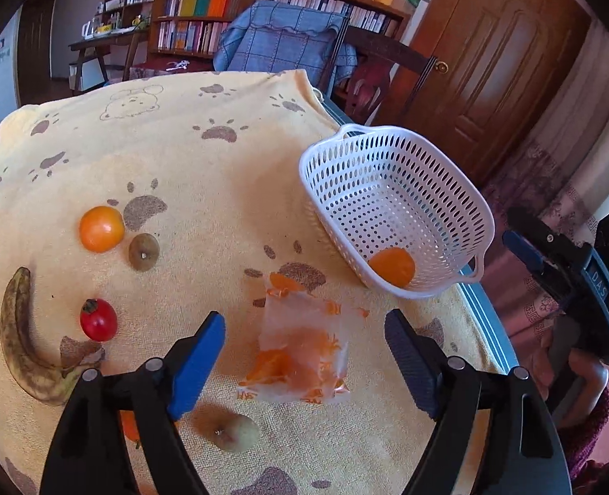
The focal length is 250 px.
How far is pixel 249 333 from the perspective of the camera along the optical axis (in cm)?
16.9

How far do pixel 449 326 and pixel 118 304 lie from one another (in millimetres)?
301

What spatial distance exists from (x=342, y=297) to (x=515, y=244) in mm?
192

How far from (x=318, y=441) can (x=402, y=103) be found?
58.13 inches

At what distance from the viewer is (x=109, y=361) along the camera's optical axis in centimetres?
11.9

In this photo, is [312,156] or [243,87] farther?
[243,87]

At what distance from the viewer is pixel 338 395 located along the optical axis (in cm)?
15.8

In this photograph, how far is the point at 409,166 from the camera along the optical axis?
27.4 cm

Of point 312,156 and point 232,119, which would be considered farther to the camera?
point 232,119

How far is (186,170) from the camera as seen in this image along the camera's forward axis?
0.234m

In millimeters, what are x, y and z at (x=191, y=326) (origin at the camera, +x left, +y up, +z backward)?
(81, -56, -158)

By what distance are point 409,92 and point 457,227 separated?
124.9 centimetres

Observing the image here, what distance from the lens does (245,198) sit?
0.784ft

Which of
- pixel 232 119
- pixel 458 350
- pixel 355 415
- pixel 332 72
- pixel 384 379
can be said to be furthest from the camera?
pixel 332 72

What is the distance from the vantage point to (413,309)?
219 millimetres

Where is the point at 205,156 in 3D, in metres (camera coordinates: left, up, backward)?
(0.112, 0.103, -0.253)

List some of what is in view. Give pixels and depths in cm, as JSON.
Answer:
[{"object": "yellow paw-print towel", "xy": [194, 149], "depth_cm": 25.3}, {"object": "white basket", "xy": [392, 191], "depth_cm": 29.6}]

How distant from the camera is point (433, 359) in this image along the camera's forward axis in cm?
7.2
